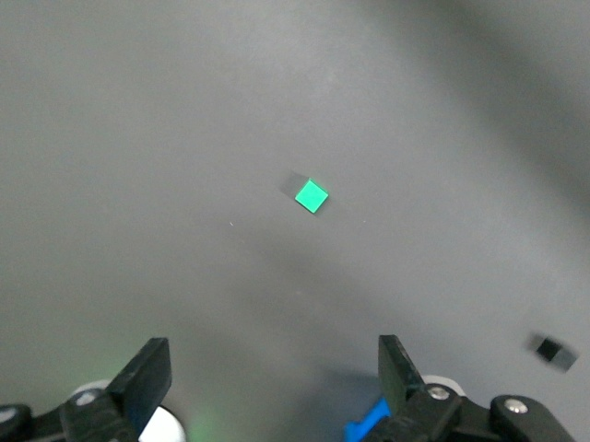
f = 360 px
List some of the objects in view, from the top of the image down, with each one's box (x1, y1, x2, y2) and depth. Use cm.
green cube: [295, 179, 328, 214], 52.4 cm
white round object: [71, 379, 111, 396], 66.1 cm

